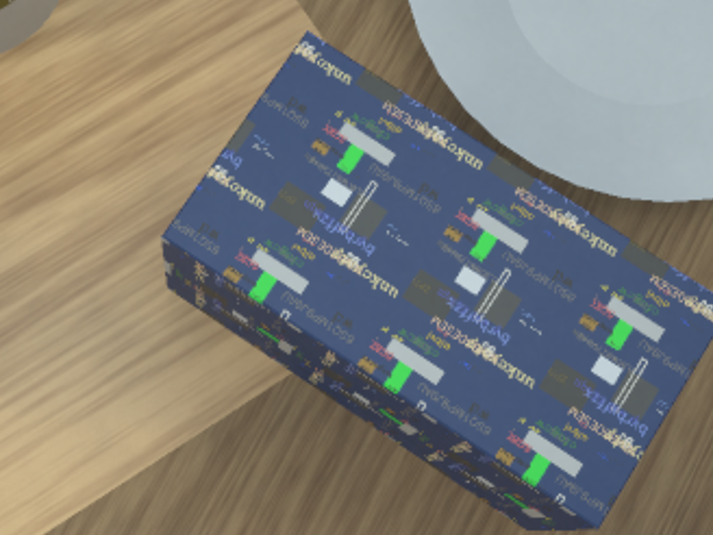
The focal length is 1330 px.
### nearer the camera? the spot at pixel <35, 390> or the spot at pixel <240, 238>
spot at pixel <240, 238>

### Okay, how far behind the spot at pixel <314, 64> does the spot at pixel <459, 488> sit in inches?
2.8

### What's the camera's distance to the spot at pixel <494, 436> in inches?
17.0

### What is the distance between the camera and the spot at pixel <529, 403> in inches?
17.1

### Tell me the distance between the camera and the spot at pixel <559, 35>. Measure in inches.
22.0

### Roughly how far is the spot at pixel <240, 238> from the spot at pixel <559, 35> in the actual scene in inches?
7.7

